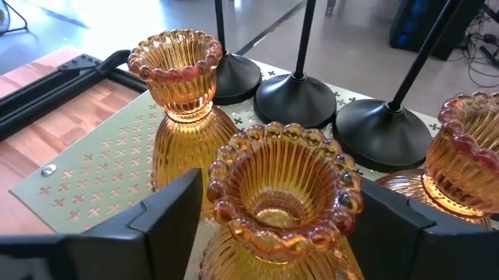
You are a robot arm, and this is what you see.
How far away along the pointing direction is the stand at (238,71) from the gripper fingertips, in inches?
5.4 in
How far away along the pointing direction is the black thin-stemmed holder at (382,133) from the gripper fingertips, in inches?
2.6 in
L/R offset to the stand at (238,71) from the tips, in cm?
1.8 cm left
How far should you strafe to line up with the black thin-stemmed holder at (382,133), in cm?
8.1 cm right
